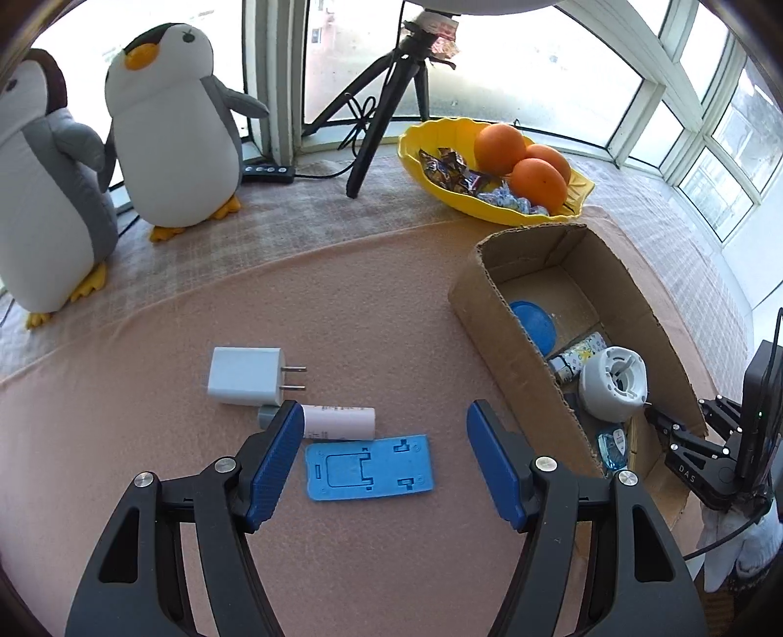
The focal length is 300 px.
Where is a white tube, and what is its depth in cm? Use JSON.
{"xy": [338, 421], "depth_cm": 16.7}
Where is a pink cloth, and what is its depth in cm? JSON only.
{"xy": [391, 304], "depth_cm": 23.4}
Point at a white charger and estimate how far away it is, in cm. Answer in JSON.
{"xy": [244, 375], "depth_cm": 16.6}
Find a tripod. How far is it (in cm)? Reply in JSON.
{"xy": [386, 98], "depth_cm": 23.2}
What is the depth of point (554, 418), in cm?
14.9
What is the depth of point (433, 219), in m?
0.296
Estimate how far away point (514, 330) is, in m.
0.164
